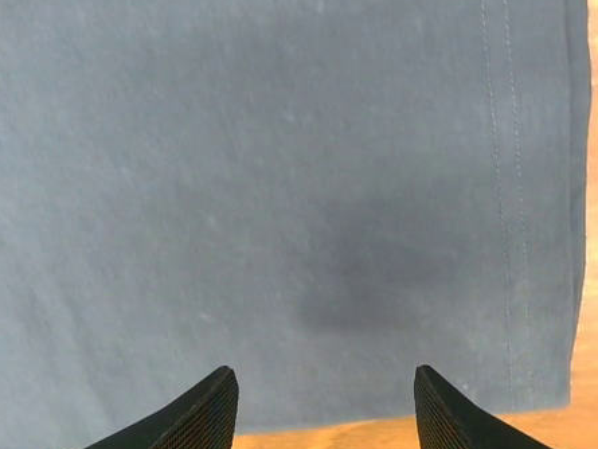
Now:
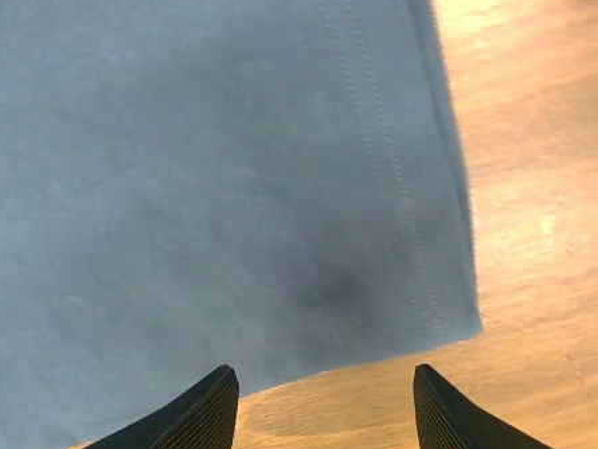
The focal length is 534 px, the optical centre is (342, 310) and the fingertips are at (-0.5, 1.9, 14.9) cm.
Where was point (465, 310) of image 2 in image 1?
[558, 382]
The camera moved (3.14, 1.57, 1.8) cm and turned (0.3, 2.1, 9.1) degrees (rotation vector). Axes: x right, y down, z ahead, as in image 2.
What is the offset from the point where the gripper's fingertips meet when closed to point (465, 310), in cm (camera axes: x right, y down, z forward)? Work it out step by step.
Match in image 1: (558, 382)
Lens distortion: small
Corrected for the turn = (558, 382) rotated by (-0.3, -2.1, -9.1) degrees = (544, 351)
Shift in x = 544 − 465 = 79 px
Pixels from centre = 544 − 342 = 202 px
Depth = (focal length × move right − pixels from centre × move ahead) / shift = (534 × 3.14 − 202 × 1.8) / 79 = (1676.76 − 363.6) / 79 = 1313.16 / 79 = 16.6 cm
Right of the camera = (x − centre x) × depth / focal length = (465 − 342) × 16.6 / 534 = 3.8 cm
Down from the camera = (y − centre y) × depth / focal length = (310 − 310) × 16.6 / 534 = 0.0 cm
From the fingertips = (right, down, depth) − fingertips = (3.8, 0.0, 16.6) − (-0.5, 1.9, 14.9) = (4.3, -1.9, 1.7) cm
Would closing now pinch that exact spot? no
